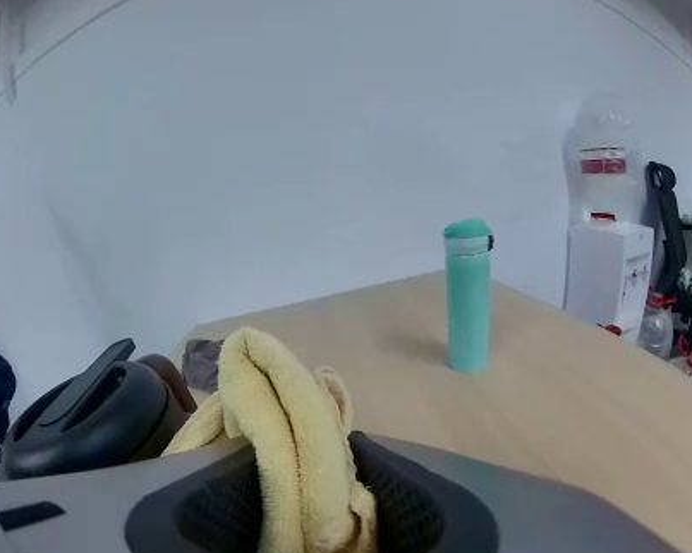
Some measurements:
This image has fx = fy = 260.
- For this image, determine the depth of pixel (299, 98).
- approximately 31.6 inches
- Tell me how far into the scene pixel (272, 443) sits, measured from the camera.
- approximately 2.9 inches
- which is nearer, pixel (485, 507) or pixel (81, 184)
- pixel (485, 507)
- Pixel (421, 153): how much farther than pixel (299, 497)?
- approximately 32.3 inches
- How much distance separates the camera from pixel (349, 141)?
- approximately 33.7 inches
